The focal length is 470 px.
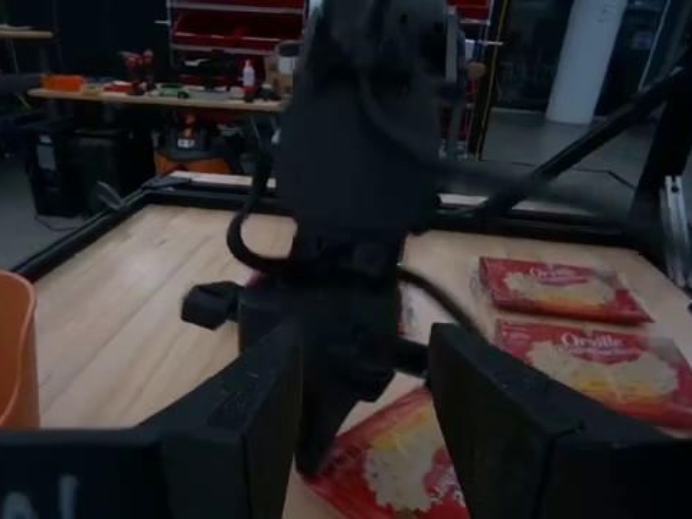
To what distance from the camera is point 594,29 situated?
4.053 metres

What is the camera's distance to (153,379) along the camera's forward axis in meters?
0.358

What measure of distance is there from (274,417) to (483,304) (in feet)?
1.492

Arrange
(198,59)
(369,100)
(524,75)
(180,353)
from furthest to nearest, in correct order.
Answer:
(524,75)
(198,59)
(180,353)
(369,100)

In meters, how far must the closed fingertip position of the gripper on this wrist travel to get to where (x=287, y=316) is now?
0.097

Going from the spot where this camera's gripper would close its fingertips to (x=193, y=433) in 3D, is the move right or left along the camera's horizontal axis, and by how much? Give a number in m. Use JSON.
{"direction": "left", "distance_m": 0.025}

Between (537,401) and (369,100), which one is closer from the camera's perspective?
(537,401)

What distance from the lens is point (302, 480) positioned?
28.6 centimetres

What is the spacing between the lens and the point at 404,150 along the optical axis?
0.174 metres

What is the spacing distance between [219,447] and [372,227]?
140 mm

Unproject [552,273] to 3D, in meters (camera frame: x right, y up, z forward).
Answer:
(0.239, -0.016, 0.546)

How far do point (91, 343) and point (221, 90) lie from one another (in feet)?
9.431

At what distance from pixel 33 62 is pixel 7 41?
199mm

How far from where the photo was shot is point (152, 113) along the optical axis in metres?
2.919

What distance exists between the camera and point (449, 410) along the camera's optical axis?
0.093 m

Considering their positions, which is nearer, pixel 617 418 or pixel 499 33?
pixel 617 418

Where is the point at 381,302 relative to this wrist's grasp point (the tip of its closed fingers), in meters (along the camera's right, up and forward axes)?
(0.010, 0.000, 0.107)

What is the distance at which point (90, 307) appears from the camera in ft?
1.448

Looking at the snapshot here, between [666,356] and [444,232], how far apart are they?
32.1cm

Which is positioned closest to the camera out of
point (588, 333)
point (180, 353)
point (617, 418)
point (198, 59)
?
point (617, 418)

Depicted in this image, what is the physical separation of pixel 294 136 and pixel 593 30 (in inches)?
190.29

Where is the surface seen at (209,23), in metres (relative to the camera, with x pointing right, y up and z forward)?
(-1.005, 1.735, 3.394)

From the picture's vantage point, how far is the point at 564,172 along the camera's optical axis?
0.622m

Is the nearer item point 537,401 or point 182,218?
point 537,401

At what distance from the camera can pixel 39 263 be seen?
0.491m

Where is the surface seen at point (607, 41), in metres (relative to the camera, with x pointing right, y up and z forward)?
(2.244, 1.876, 4.060)

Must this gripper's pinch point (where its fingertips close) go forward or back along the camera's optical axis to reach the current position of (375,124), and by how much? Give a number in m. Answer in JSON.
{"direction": "forward", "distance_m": 0.062}
